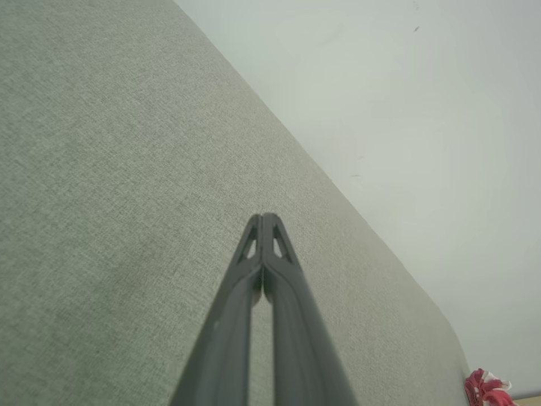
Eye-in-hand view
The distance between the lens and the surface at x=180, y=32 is 0.328 meters.
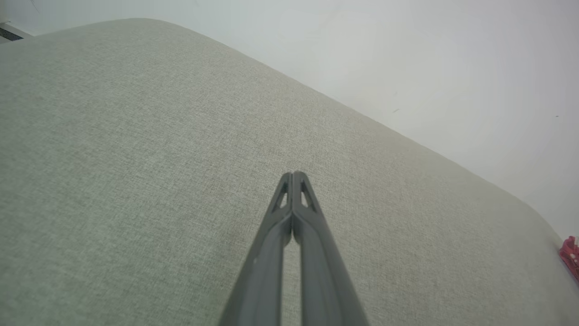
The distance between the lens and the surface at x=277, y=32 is 0.564 meters.
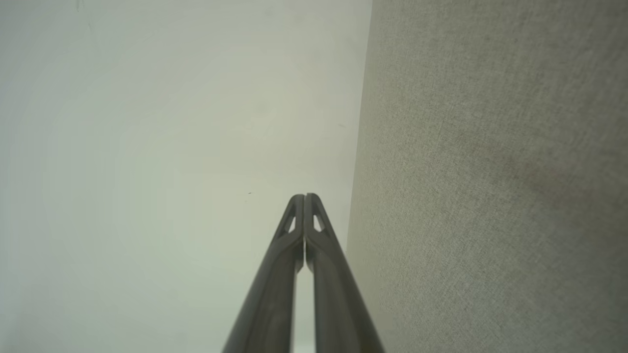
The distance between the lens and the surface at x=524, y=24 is 0.120 meters.
